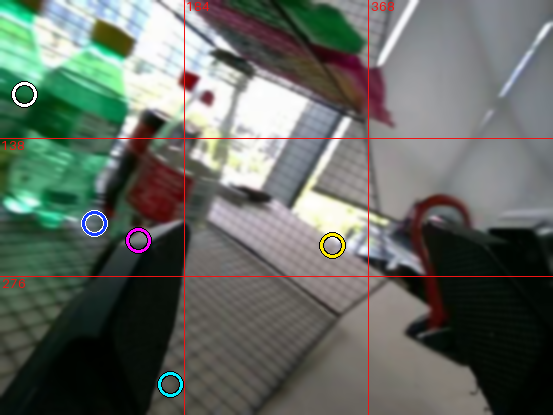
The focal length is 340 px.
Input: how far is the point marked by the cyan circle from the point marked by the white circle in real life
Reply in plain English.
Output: Between the point marked by the white circle and the point marked by the cyan circle, the distance is 0.192 m.
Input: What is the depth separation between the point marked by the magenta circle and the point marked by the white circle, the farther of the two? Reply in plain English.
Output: Compared with the point marked by the magenta circle, the point marked by the white circle is farther from the lens by 0.125 m.
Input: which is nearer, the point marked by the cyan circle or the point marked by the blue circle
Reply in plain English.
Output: The nearer to the camera, of the point marked by the cyan circle and the point marked by the blue circle, is the point marked by the cyan circle.
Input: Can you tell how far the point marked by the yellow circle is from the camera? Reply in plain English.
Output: Seen from the camera, the point marked by the yellow circle lies at a depth of 0.680 m.
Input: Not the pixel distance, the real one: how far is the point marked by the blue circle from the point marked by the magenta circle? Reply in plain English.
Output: Taking depth into account, the point marked by the blue circle and the point marked by the magenta circle are 0.269 m apart.
